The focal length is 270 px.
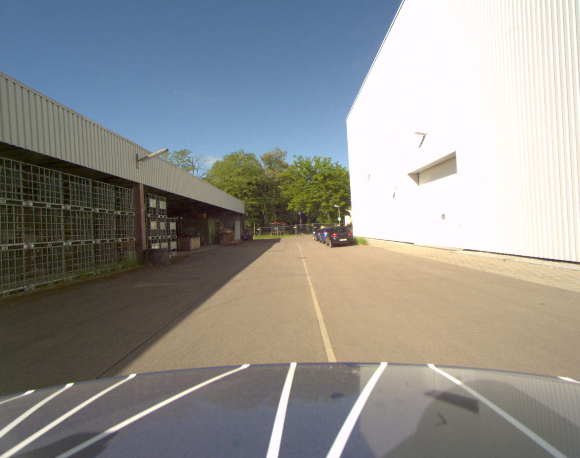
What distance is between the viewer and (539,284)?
6.05m

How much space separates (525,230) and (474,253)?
2622 millimetres

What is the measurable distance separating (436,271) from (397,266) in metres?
1.73

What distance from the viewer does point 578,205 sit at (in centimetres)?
656

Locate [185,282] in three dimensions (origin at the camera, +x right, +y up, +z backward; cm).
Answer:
(-345, -174, -886)

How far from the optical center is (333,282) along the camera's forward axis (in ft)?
26.7

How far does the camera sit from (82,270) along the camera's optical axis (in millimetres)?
10955

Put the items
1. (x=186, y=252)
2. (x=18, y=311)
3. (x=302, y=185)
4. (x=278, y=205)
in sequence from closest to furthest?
1. (x=18, y=311)
2. (x=186, y=252)
3. (x=302, y=185)
4. (x=278, y=205)

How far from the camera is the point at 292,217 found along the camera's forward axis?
2390 inches

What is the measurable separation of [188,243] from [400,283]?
17.2m

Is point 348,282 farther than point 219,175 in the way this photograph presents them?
No

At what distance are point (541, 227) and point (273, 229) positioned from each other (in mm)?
45386

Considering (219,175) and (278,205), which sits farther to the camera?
(278,205)

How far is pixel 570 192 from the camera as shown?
673cm

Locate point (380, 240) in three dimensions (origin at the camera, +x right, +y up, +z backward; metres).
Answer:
(7.57, -0.92, -22.23)

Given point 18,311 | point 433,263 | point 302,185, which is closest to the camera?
point 18,311

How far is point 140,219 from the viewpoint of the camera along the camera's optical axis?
1277 cm

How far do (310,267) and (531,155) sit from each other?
8.30m

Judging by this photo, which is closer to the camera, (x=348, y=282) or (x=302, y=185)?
(x=348, y=282)

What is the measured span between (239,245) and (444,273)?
69.5ft

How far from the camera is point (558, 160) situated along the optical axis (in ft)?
23.0

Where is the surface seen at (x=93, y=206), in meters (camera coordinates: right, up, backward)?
(-7.94, 0.92, -10.94)

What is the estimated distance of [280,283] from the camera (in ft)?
27.3
